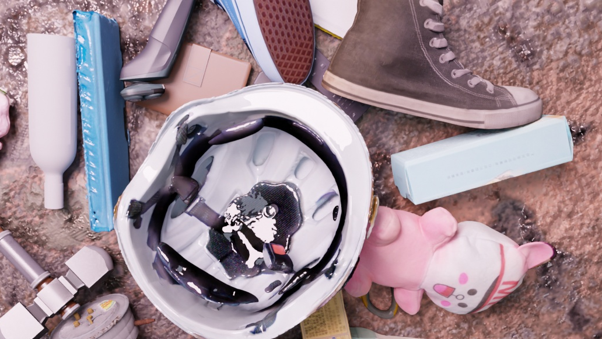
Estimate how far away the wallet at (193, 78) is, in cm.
62.0
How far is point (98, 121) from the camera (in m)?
0.573
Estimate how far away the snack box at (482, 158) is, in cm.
59.4
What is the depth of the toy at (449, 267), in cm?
60.5
